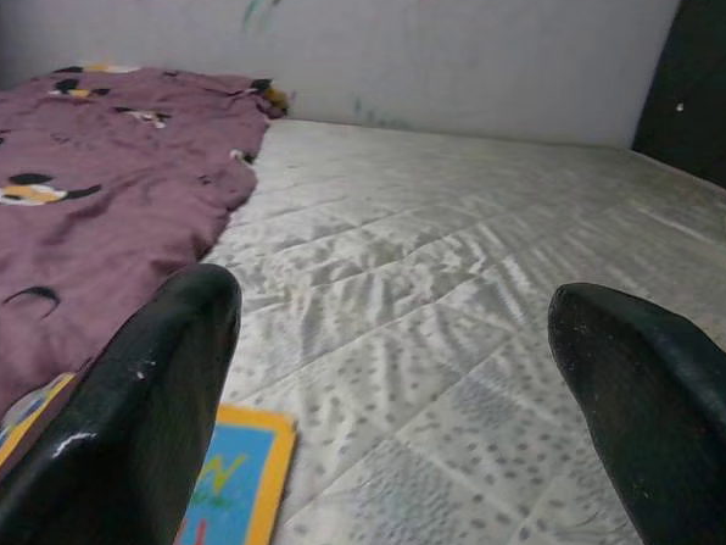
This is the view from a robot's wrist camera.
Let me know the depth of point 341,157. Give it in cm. 102.9 cm
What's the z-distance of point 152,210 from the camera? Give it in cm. 61.1 cm
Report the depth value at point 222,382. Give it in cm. 9.4 cm
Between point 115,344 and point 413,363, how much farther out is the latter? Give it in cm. 35.2 cm
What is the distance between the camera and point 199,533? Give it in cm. 25.8 cm
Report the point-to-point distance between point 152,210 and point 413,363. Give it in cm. 39.0 cm
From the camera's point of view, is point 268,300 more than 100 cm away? no
